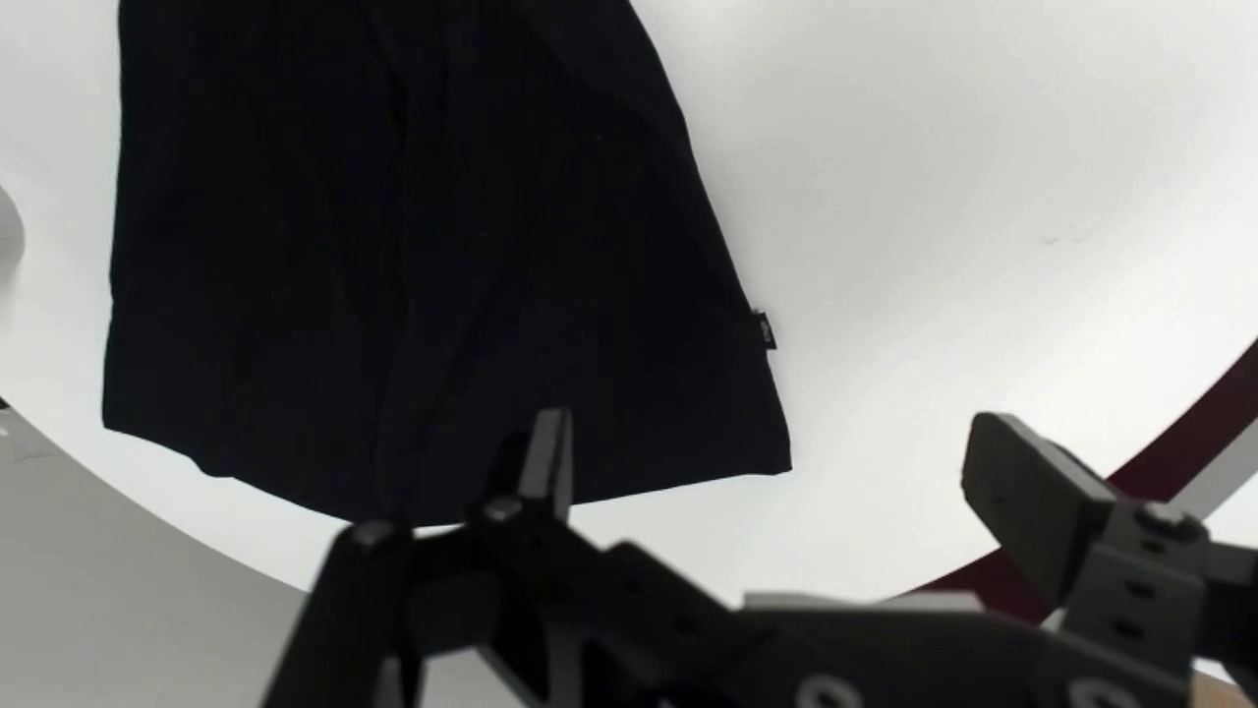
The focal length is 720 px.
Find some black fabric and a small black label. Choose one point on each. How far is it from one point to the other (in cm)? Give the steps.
Black fabric: at (421, 257), depth ~ 41.5 cm
Small black label: at (762, 318), depth ~ 42.0 cm
Difference in the image plane ~ 20.0 cm
Depth difference = 42.0 - 41.5 = 0.5 cm
Total distance = sqrt(difference in the image plane**2 + depth difference**2) = sqrt(20.0**2 + 0.5**2) = 20.0 cm
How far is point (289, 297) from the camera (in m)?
0.45
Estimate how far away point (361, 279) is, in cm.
43.8
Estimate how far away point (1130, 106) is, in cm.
35.0
